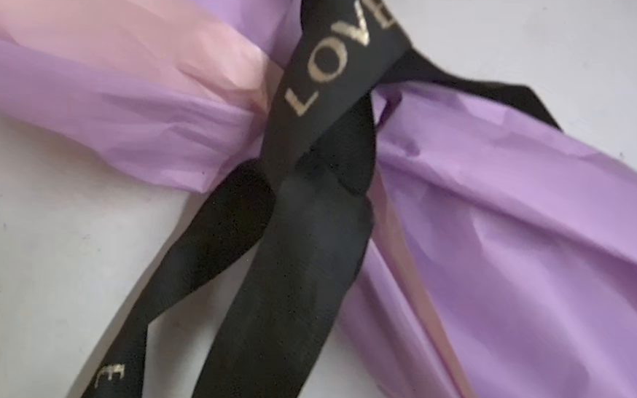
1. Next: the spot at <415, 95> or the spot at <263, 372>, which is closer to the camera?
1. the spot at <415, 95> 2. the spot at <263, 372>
2.
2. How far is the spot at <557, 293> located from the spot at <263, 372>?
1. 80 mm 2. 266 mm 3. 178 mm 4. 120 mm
1.
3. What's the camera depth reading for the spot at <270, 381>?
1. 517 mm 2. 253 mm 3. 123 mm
3.
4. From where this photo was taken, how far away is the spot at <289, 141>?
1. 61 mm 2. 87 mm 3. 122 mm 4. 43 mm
3.
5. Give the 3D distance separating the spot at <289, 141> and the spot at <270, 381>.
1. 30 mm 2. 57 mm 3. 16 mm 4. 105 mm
2.
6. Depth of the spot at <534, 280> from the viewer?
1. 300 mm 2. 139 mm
2.
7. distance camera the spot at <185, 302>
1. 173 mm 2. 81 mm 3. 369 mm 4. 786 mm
1.
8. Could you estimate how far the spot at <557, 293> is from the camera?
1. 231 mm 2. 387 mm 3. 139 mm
3.
